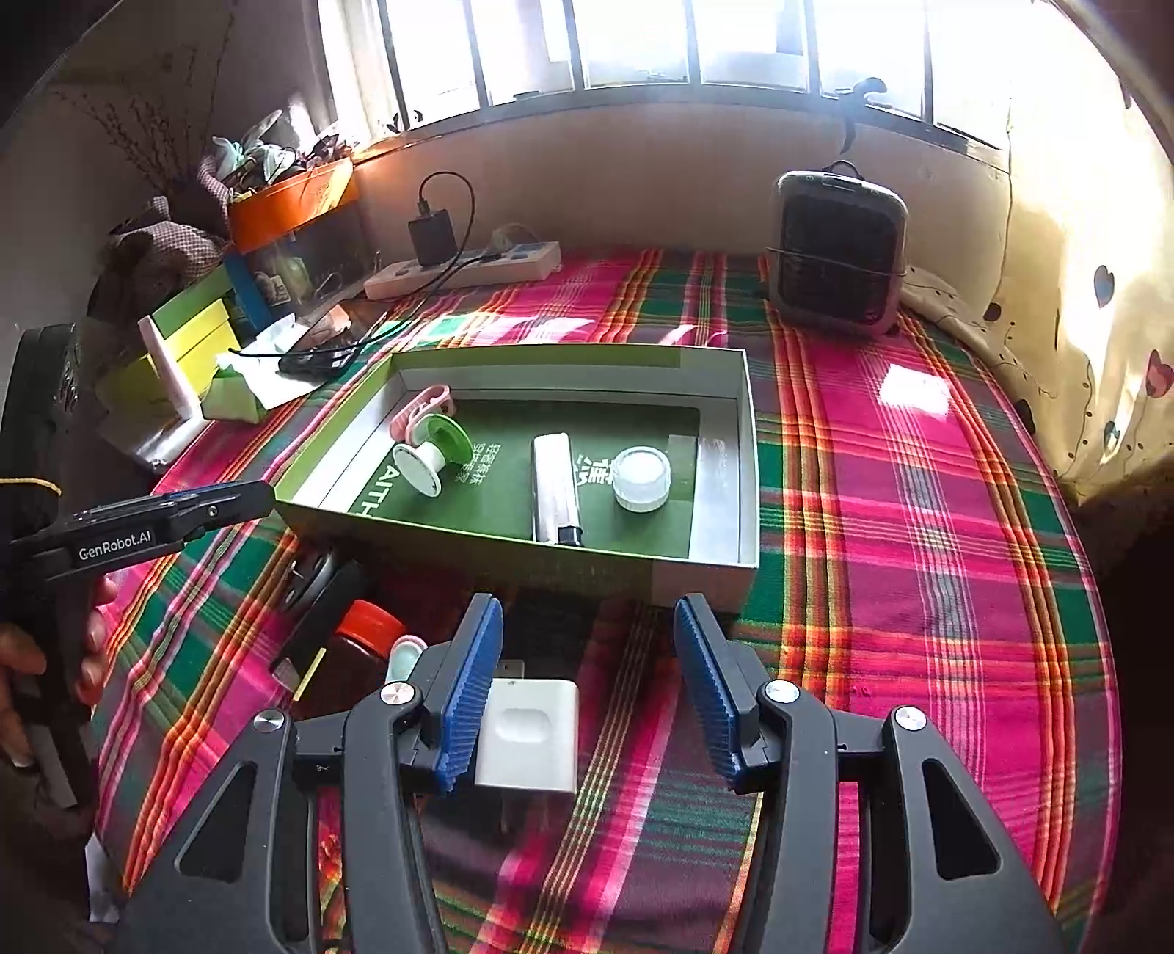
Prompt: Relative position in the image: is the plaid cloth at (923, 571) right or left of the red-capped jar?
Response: right

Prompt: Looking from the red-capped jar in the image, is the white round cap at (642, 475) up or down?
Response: up

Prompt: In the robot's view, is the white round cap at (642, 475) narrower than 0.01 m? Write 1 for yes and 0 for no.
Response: 0

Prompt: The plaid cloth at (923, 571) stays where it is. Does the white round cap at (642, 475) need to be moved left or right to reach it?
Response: right

